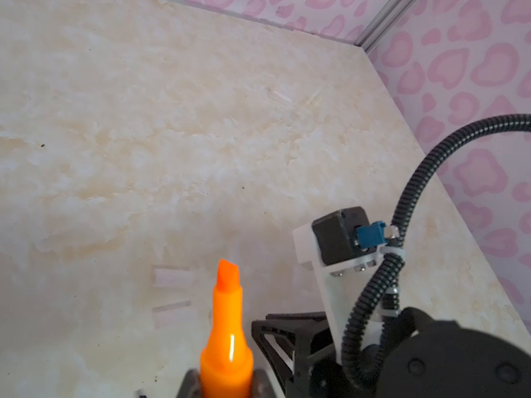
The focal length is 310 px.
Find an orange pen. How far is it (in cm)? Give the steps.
Location: (227, 359)
Opposite edges: (199, 374), (252, 374)
Size in pixels = 252 − 199 = 53 px
Real size ≈ 1.4 cm
Distance from the camera = focal length × real size / size in pixels = 310 × 1.4 / 53 = 8.2 cm
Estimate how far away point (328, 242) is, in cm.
21.0
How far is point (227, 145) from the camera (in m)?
0.403
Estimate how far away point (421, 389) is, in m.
0.117
